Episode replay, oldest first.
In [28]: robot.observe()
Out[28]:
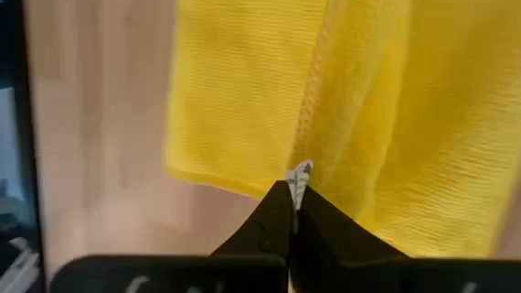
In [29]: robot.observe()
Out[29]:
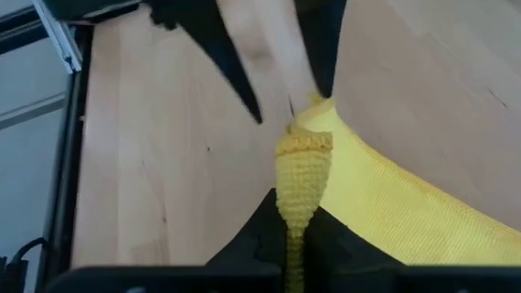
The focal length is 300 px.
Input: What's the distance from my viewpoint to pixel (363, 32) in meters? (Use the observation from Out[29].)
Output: About 0.321 meters.
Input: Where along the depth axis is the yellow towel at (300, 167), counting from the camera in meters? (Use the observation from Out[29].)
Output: About 0.082 meters.
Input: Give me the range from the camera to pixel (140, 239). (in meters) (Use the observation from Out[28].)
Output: About 0.241 meters.
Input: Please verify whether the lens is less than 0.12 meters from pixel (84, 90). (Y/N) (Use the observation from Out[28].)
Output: N.
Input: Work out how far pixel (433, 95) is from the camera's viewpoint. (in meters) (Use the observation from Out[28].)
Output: About 0.127 meters.
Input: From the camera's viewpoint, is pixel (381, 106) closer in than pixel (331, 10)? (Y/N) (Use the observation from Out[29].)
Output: N.
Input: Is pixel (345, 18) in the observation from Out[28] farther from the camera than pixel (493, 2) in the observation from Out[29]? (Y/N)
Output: N.
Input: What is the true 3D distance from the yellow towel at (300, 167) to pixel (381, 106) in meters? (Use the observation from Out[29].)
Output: About 0.216 meters.
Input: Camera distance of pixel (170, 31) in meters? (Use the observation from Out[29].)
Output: About 0.404 meters.
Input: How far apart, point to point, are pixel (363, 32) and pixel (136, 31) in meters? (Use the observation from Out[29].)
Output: About 0.309 meters.
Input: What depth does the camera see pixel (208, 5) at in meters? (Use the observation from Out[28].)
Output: About 0.161 meters.
